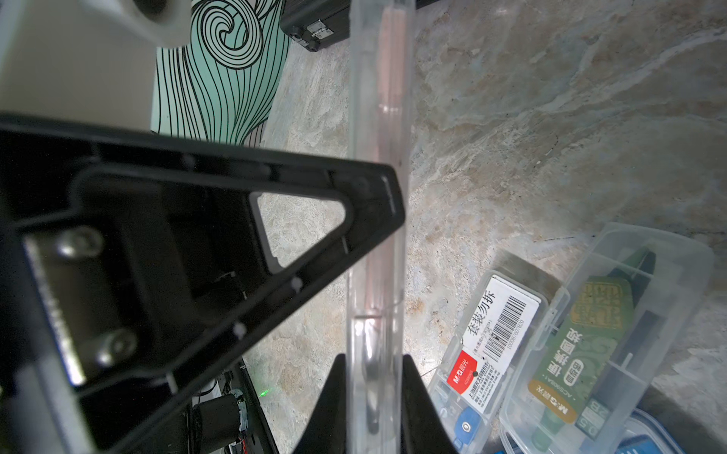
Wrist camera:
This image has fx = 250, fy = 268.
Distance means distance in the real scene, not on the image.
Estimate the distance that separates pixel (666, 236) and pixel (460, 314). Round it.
12 cm.
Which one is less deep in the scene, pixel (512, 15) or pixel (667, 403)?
Pixel (667, 403).
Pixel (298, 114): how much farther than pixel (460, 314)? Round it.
22 cm.
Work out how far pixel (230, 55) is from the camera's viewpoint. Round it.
46 cm.
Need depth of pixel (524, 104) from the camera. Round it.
19 cm.
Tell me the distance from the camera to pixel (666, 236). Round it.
13 cm.
